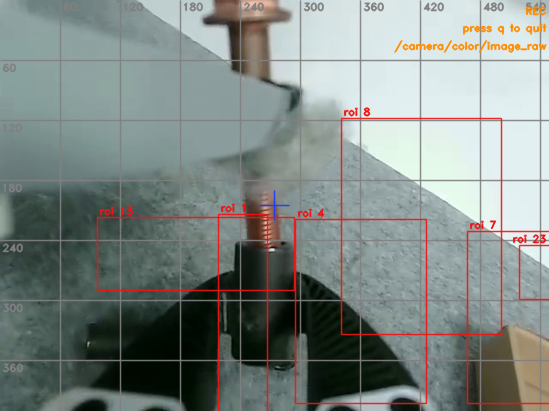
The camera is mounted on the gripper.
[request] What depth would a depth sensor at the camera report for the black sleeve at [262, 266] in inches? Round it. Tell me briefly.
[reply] I'd say 4 inches.
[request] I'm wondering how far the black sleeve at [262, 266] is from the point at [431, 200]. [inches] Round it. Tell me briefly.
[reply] approx 15 inches
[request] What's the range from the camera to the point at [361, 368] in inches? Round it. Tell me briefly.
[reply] It's roughly 3 inches from the lens.
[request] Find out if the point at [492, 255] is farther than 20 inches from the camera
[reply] no
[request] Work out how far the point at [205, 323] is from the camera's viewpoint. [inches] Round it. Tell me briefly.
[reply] 4 inches.
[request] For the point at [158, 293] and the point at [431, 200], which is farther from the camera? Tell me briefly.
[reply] The point at [431, 200].
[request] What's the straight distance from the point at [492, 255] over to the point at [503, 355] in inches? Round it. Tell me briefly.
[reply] They're about 7 inches apart.
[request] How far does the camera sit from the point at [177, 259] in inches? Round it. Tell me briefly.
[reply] Approximately 10 inches.
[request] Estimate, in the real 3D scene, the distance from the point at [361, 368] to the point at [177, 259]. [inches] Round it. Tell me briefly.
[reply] They're about 8 inches apart.
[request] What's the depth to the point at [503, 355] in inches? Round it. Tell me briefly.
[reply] It's about 10 inches away.
